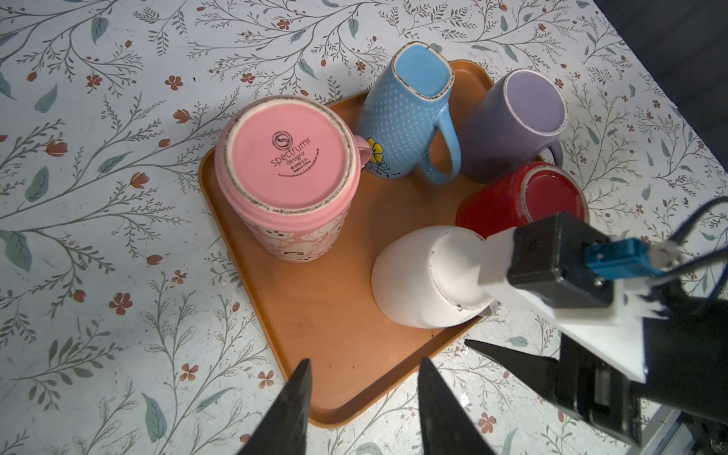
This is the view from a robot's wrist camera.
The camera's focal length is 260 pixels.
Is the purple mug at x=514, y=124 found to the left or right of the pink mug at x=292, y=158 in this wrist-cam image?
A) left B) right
B
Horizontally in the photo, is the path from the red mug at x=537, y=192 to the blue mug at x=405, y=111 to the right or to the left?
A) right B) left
B
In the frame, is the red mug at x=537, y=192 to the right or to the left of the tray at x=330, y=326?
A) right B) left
A
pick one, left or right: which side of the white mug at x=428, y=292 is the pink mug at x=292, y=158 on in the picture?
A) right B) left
B
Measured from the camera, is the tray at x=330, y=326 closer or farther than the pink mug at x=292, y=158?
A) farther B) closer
A
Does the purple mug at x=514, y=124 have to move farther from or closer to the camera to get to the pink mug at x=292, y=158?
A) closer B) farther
A
